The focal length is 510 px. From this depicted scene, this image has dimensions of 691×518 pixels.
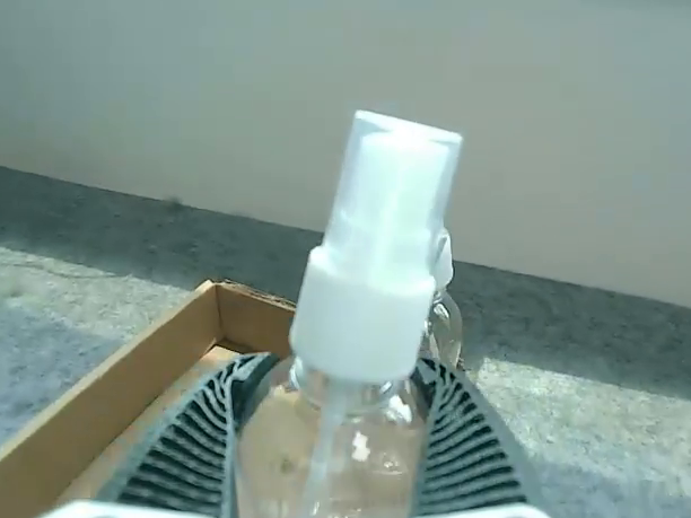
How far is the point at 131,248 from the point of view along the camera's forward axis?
0.380 m

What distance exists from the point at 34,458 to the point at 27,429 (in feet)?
0.048

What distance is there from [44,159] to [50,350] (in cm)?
24.6

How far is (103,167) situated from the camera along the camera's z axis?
1.476 ft

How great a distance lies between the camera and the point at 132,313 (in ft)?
1.049

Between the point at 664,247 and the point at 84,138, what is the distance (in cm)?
46.9

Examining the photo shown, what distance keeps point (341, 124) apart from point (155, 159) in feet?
0.549

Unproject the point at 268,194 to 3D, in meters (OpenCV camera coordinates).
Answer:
(-0.064, -0.053, 0.423)

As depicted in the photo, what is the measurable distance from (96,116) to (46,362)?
9.16 inches

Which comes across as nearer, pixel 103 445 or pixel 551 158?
pixel 103 445

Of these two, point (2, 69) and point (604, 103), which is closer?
point (604, 103)

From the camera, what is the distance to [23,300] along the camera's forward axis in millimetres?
320

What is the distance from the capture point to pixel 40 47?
0.409m

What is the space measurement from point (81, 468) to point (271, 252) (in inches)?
8.09

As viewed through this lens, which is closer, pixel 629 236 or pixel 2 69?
pixel 629 236

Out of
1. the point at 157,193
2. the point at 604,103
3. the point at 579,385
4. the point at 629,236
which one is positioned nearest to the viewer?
the point at 579,385

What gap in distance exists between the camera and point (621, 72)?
31.7cm

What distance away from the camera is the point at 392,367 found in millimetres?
93

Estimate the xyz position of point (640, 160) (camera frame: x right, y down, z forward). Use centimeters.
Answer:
(19.9, -6.6, 34.0)

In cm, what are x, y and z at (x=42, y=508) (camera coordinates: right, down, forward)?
(-12.3, 10.1, 20.7)

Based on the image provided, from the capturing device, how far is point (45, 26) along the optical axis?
399 mm

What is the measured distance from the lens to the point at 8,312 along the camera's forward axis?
31.1cm

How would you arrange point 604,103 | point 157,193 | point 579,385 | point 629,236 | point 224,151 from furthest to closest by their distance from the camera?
point 157,193, point 224,151, point 629,236, point 604,103, point 579,385
